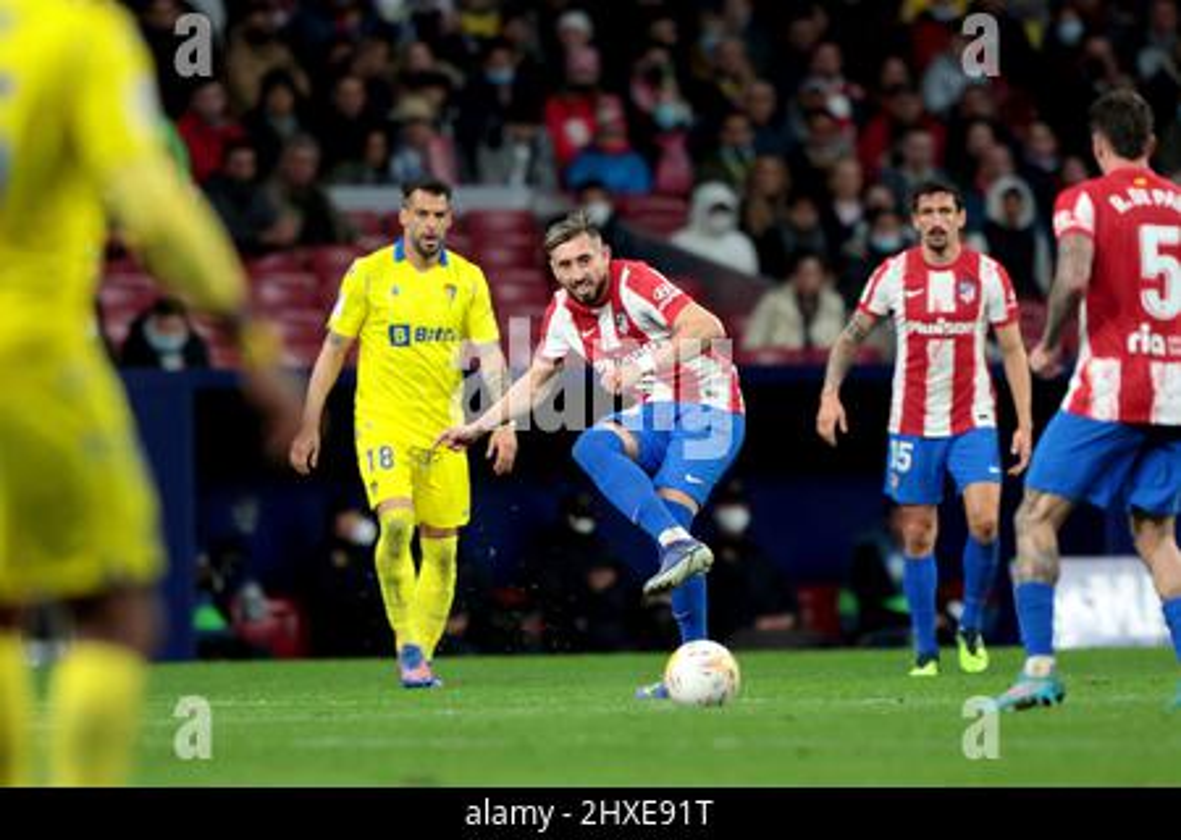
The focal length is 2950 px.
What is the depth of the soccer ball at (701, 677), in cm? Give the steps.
Endpoints: (663, 674), (740, 673)
Physical span ≈ 28.7 cm
Span in pixels = √((740 - 663)² + (674 - 673)²) = 77 px
Depth = focal length · physical span / span in pixels = 2950 · 28.7 / 77 = 1099.5 cm
